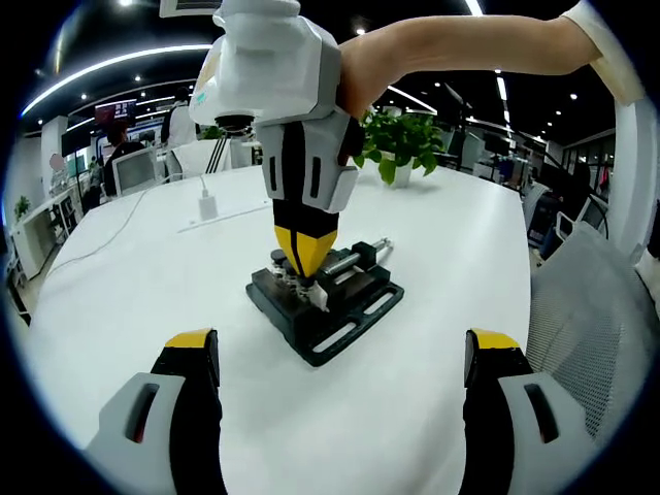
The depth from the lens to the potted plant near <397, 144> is 67 cm.
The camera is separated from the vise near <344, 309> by 22 cm.
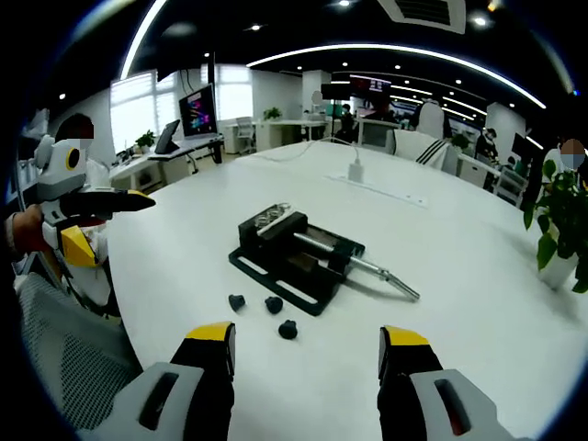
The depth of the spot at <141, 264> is 24 cm.
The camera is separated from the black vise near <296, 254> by 24 cm.
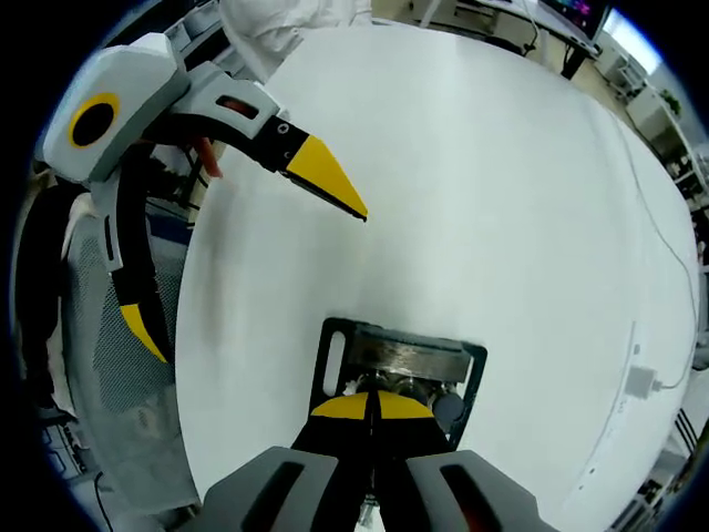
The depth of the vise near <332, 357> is 18 cm.
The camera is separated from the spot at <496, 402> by 17 cm.
